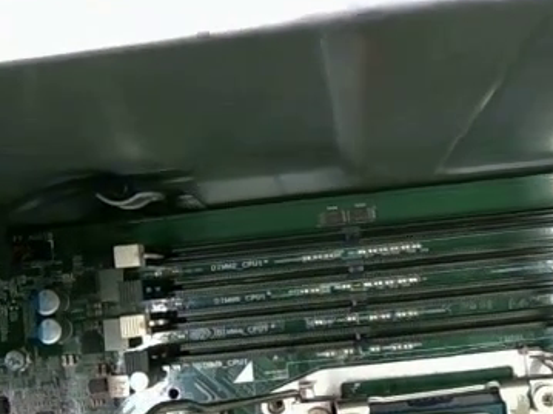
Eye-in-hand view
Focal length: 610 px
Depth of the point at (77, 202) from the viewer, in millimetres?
179 mm

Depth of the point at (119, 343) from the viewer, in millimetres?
189 mm

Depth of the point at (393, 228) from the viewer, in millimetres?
187 mm

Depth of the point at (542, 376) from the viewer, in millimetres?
173 mm

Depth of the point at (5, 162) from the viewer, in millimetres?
135 mm

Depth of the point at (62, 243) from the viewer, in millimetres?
202 mm

